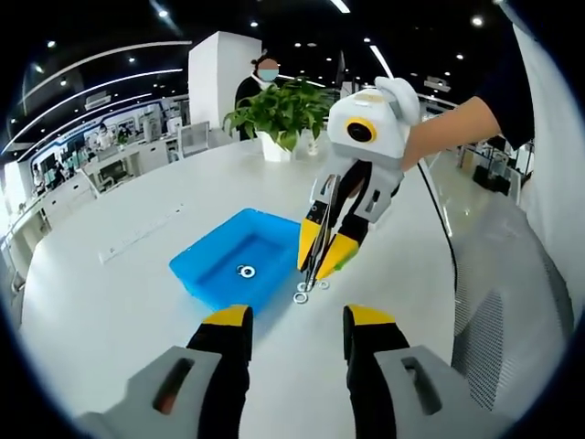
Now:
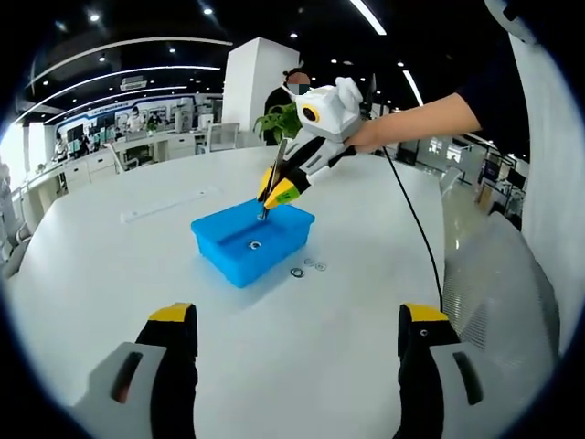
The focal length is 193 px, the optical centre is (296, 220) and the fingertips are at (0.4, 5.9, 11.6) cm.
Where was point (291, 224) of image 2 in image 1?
[283, 240]
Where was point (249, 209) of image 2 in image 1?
[236, 226]
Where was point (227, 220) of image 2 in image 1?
[210, 247]
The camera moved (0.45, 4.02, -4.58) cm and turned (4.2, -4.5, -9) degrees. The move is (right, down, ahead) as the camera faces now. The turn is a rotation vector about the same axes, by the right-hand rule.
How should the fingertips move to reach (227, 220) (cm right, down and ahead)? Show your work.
In image 1: (210, 247)
Lens distortion: small
Corrected for the turn = (210, 247) rotated by (-4.2, 4.5, 9) degrees = (223, 248)
Disparity in y = 248 - 220 = 28 px
Pixels from centre = 248 - 220 = 28 px
Depth = (focal length × move down - pixels from centre × move ahead) / disparity = (193 × 4.02 - 28 × (-4.58)) / 28 = (775.86 - (-128.24)) / 28 = 904.1 / 28 = 32.3 cm
Right of the camera ≈ -12.1 cm
Down from the camera ≈ 0.1 cm
Offset = (right, down, depth) - fingertips = (-12.1, 0.1, 32.3) - (0.4, 5.9, 11.6) = (-12.5, -5.8, 20.7) cm
Between the fingers? no
